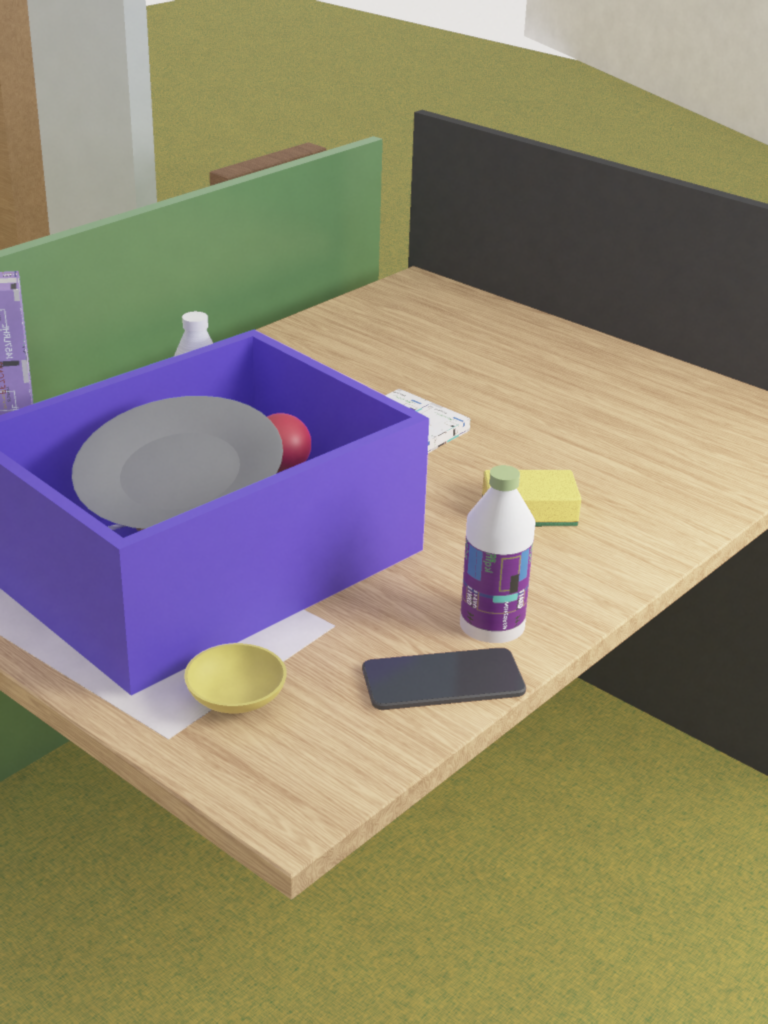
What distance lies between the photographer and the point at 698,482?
179.0cm

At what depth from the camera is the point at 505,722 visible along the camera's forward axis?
1401 mm

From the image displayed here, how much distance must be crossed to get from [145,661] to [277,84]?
469.3 cm

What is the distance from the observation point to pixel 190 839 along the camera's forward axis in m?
2.126

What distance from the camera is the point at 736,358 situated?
6.658 ft

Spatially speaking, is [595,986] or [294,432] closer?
[294,432]

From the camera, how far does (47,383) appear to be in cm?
199.8

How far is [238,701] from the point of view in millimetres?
1389

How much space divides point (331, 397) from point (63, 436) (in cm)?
30.3

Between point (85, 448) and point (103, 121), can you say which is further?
point (103, 121)

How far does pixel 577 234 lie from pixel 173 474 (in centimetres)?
87.9

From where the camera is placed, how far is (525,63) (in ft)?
20.013

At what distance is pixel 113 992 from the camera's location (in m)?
1.884

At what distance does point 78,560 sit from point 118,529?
271 millimetres

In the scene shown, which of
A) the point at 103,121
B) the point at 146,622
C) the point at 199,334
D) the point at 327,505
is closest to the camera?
the point at 146,622

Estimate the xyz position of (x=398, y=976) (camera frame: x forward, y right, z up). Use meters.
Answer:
(1.920, 0.019, -0.622)

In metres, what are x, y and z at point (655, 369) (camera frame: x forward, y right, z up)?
(2.066, 0.391, 0.205)
